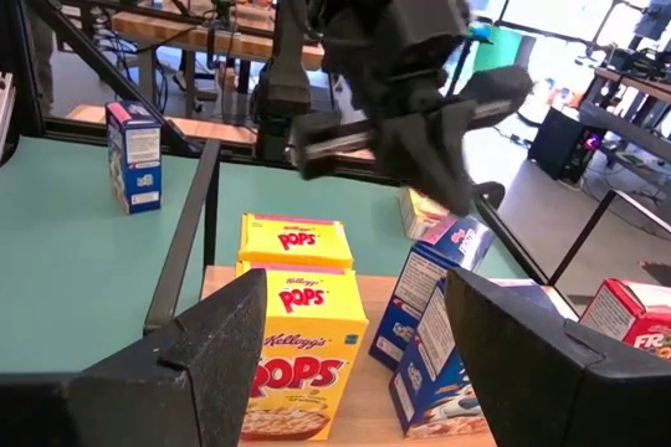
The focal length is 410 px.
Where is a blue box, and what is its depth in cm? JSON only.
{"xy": [434, 396], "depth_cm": 26.4}
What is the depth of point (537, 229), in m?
2.510
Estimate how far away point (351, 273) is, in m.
0.240
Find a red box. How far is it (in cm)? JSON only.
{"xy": [666, 320], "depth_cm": 26.7}
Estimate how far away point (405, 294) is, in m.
0.299
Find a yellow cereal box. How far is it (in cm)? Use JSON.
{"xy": [298, 241], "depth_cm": 25.6}
